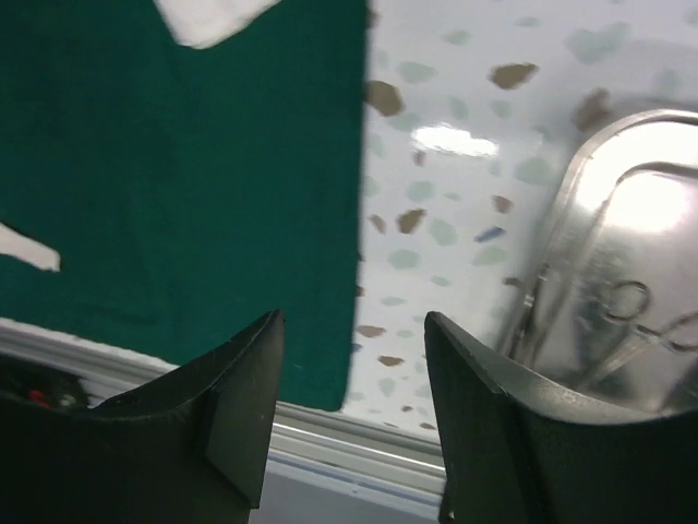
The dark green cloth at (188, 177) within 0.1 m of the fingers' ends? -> no
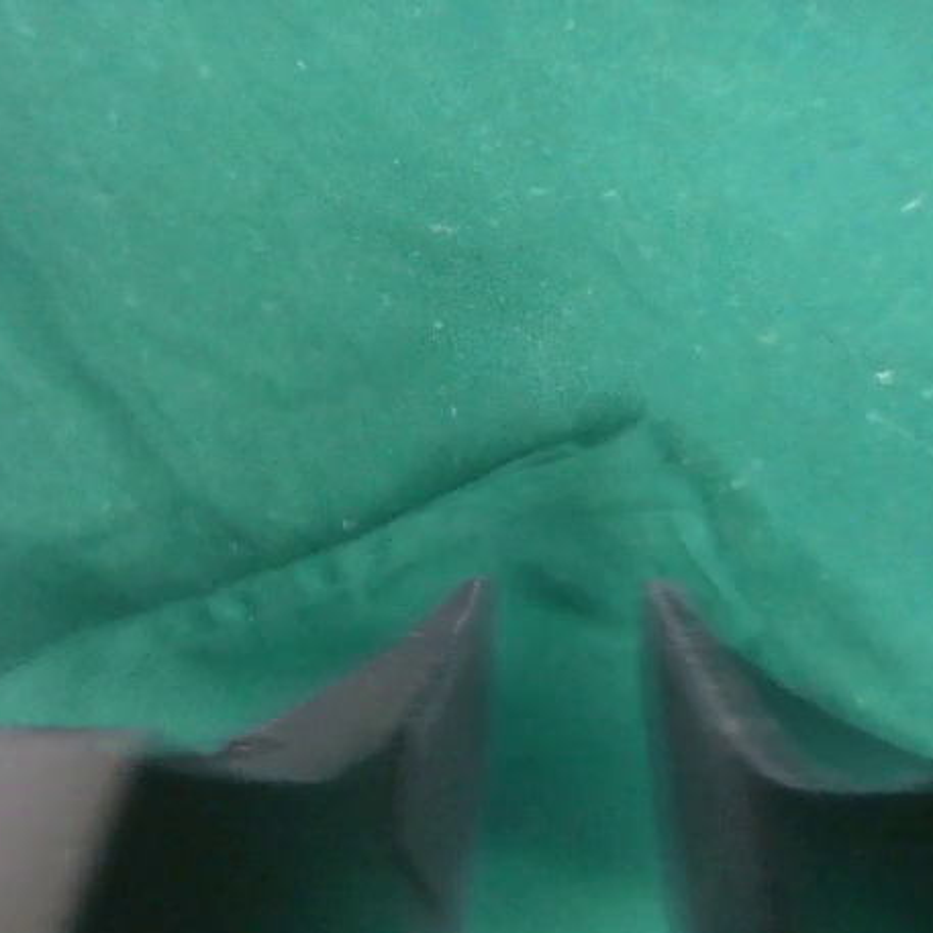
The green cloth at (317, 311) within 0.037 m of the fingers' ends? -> no
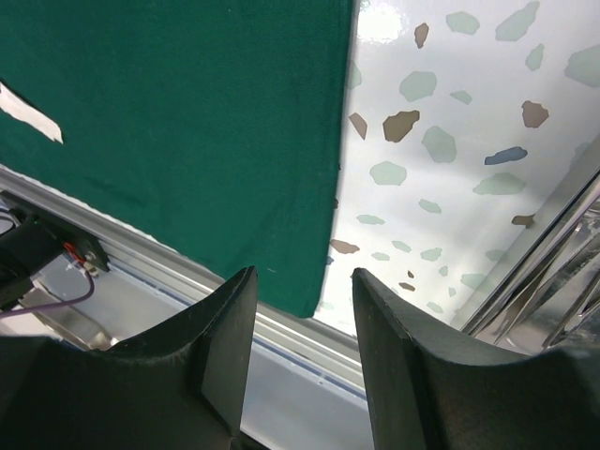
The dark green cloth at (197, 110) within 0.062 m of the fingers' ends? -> no
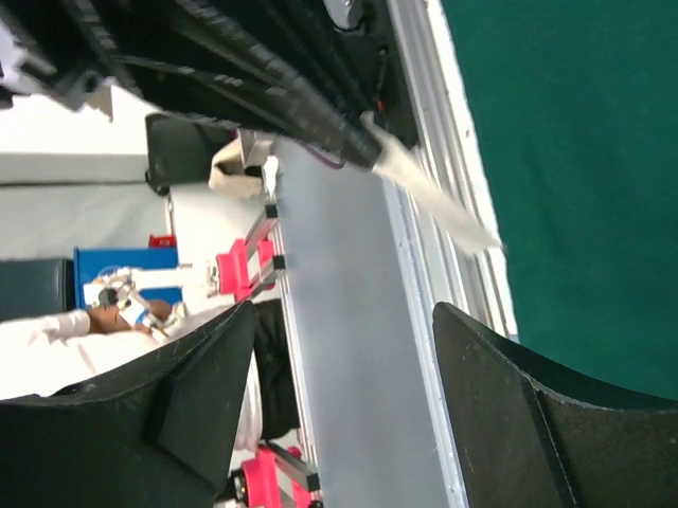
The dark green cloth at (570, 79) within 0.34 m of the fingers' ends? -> yes
